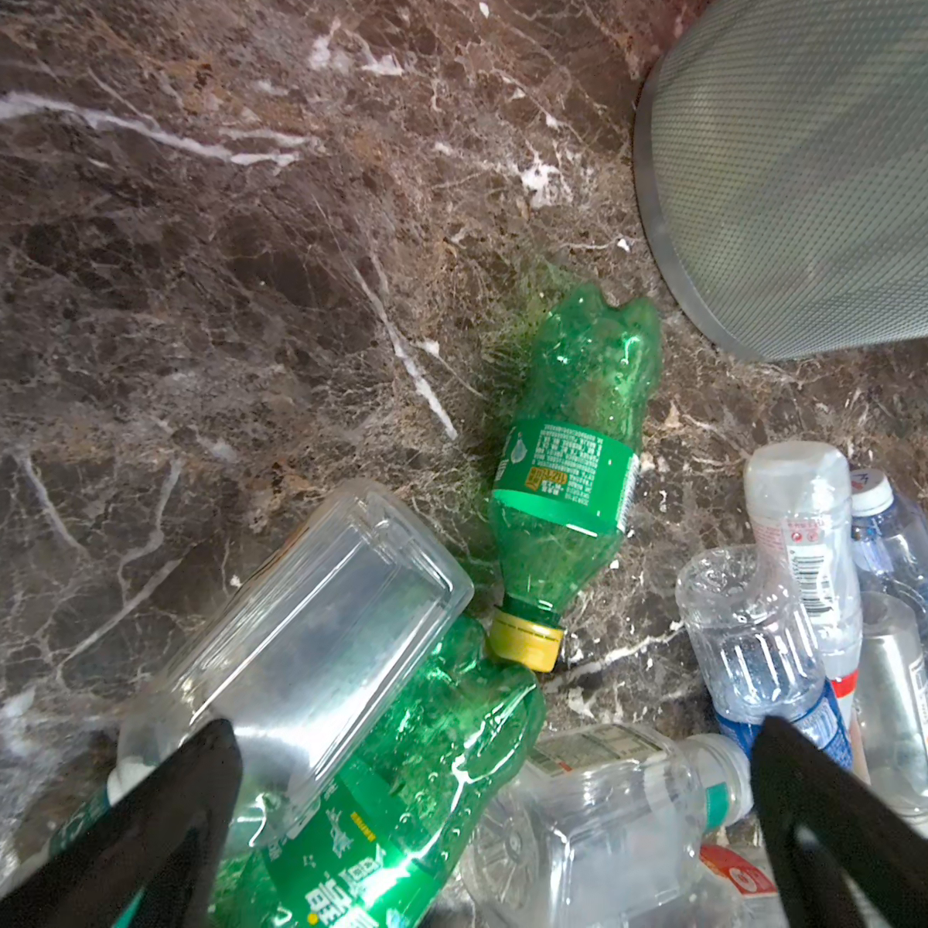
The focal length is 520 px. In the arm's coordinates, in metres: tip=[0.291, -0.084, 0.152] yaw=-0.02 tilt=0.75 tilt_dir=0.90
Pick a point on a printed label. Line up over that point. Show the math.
Printed label: at (344, 848)
Where the gripper would land: (354, 644)
Error right in the picture ~ 0.000 m
Error up in the picture ~ -0.060 m
Picture right, in the arm's axes = (cos(yaw), sin(yaw)) = (cos(-0.02), sin(-0.02)) = (1.000, -0.020)
Picture up, in the arm's axes = (-sin(yaw), cos(yaw)) = (0.020, 1.000)
Move = error right * picture right + error up * picture up = 0.000 * (1.000, -0.020) + (-0.060) * (0.020, 1.000) = (-0.001, -0.060) m
Goal = tip + move = (0.291, -0.084) + (-0.001, -0.060) = (0.290, -0.144) m
Distance to move = sqrt((-0.001)**2 + (-0.060)**2) = 0.060 m
Lined up before moving (within 0.02 m)? 0.060 >= 0.02, so no
